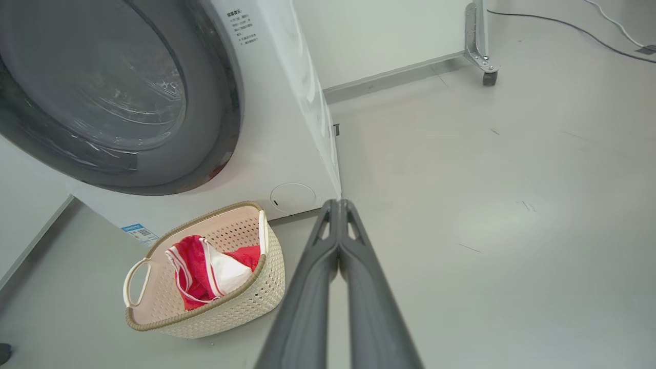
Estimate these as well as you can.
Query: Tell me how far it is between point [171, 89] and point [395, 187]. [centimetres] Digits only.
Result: 51.8
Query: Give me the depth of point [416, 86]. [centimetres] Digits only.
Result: 97.4
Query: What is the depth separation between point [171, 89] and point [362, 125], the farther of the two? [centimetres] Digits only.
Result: 45.9
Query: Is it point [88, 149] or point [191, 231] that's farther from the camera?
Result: point [191, 231]
